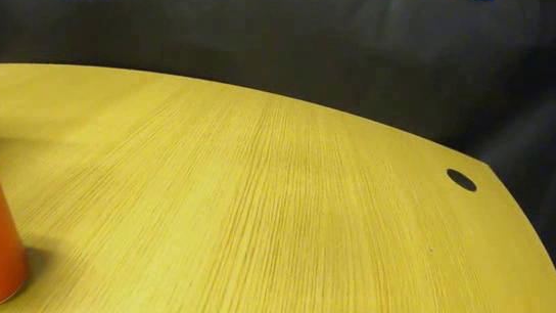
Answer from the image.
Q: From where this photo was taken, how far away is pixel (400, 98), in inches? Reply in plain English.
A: The depth of pixel (400, 98) is 21.1 inches.
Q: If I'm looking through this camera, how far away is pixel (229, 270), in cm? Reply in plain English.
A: Along the camera's viewing axis, pixel (229, 270) is 17.9 centimeters out.
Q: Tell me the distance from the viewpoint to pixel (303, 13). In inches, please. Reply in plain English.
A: From the viewpoint of this photo, pixel (303, 13) is 19.2 inches away.
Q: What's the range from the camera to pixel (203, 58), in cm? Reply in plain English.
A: Seen from the camera, pixel (203, 58) lies at a depth of 54.0 centimeters.
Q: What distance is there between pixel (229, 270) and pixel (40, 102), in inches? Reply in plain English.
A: The distance of pixel (229, 270) from pixel (40, 102) is about 15.2 inches.
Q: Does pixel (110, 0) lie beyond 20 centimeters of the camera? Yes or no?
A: Yes
